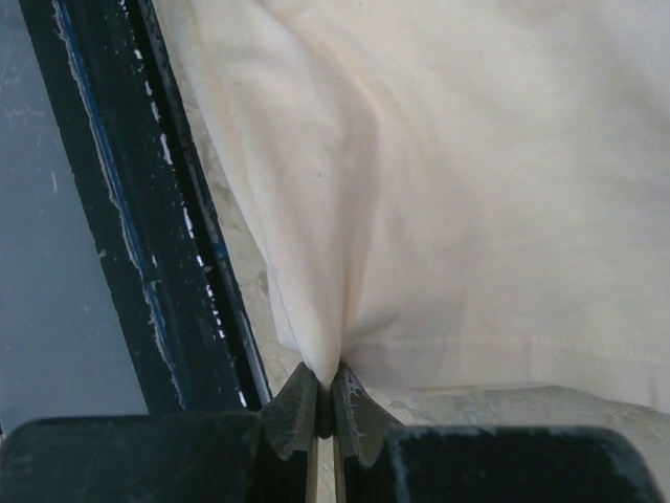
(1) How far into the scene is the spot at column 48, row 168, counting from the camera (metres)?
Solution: around 0.352m
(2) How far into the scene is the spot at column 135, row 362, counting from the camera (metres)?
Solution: around 0.339m
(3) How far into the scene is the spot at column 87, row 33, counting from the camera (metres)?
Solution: around 0.289m
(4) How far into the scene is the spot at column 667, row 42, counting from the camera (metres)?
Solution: around 0.125m
